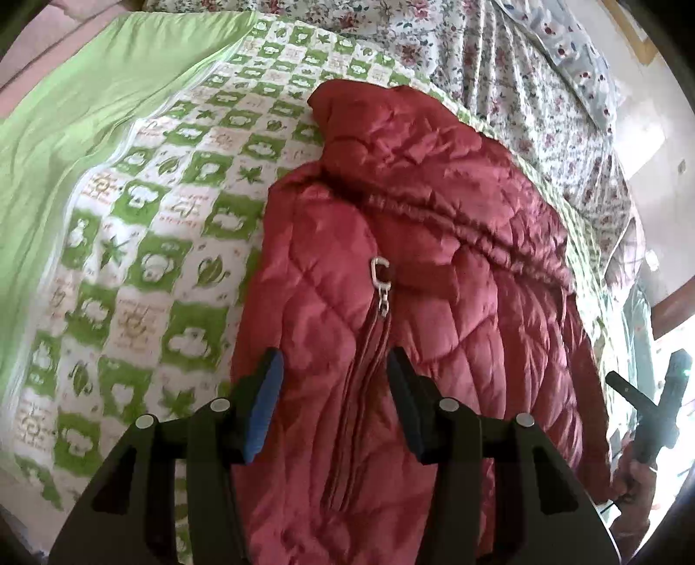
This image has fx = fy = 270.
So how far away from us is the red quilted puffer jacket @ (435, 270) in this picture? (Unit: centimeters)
19.2cm
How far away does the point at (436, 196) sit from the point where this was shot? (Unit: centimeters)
19.7cm
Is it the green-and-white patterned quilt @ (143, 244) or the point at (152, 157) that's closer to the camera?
The green-and-white patterned quilt @ (143, 244)
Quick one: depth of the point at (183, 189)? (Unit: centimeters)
18.0cm
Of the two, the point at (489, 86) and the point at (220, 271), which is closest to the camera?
The point at (220, 271)
